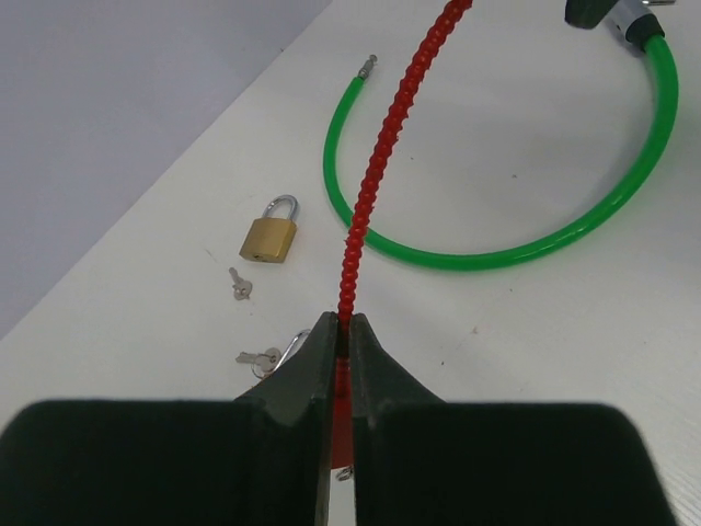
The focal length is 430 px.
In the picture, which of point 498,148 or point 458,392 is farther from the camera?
point 498,148

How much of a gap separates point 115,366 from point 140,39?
0.358 m

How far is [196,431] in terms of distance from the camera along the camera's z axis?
33 mm

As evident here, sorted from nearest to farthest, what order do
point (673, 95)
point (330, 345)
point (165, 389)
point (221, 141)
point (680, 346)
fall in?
point (330, 345) < point (680, 346) < point (673, 95) < point (165, 389) < point (221, 141)

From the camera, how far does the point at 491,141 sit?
0.354 metres

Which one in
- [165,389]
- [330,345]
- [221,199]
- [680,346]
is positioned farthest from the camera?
[221,199]

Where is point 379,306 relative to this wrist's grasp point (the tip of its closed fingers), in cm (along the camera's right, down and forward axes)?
(2.4, 1.0, 17.7)

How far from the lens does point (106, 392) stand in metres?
0.410

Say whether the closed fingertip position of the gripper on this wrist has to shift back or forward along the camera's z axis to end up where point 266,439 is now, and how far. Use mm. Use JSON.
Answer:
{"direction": "back", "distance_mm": 110}

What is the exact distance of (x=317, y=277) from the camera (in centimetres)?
36.6

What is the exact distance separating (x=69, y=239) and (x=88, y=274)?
0.172ft

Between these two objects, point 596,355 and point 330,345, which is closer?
point 330,345

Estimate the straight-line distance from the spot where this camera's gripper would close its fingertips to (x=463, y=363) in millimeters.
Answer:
156

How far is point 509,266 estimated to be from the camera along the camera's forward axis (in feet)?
0.970

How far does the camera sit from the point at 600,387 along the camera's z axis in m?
0.239

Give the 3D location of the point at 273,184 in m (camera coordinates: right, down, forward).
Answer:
(-0.085, -0.090, 0.452)

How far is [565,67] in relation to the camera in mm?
359

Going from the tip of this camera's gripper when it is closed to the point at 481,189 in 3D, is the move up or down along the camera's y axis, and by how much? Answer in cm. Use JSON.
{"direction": "up", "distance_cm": 8.2}

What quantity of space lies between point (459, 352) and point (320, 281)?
134mm

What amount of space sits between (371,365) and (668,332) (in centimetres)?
22.4

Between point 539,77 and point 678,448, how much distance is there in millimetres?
300

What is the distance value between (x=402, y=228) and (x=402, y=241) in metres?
0.013

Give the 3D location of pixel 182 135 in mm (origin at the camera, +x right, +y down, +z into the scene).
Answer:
(-223, -175, 551)

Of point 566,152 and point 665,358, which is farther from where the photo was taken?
point 566,152

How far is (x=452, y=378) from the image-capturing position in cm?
27.7

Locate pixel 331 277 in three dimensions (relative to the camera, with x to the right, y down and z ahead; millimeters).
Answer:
(-18, 7, 359)

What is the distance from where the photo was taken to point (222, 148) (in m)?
0.526
